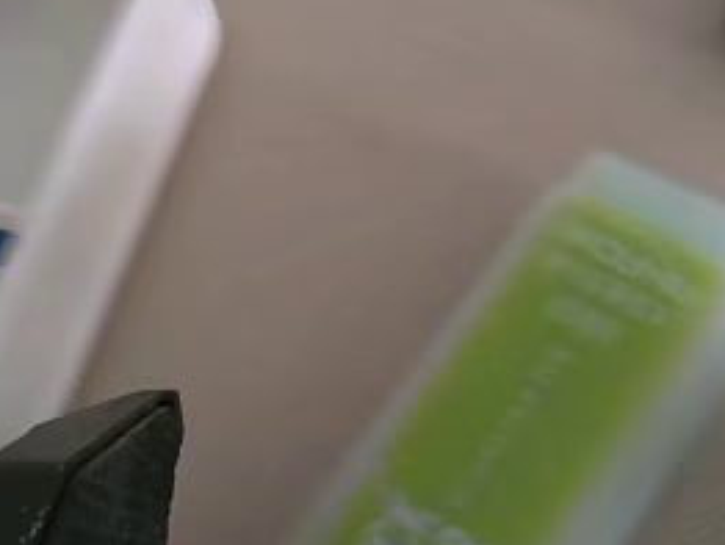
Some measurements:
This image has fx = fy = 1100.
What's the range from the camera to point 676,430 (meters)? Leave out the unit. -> 0.102
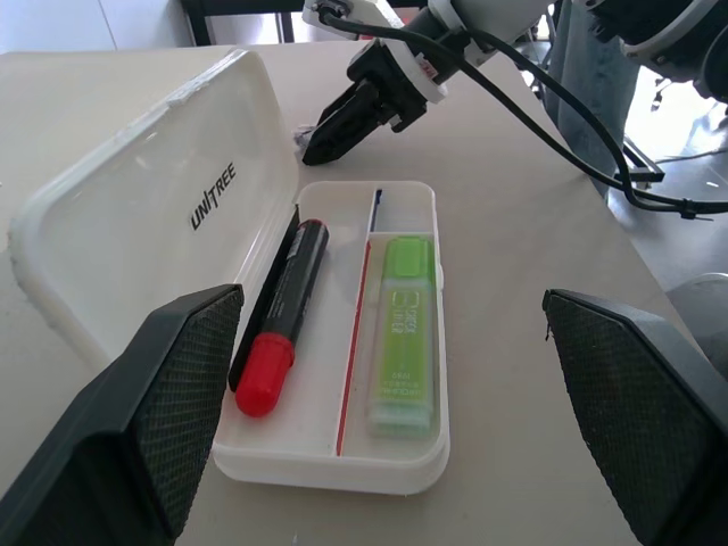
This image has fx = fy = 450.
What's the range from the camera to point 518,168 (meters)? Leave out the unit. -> 0.341
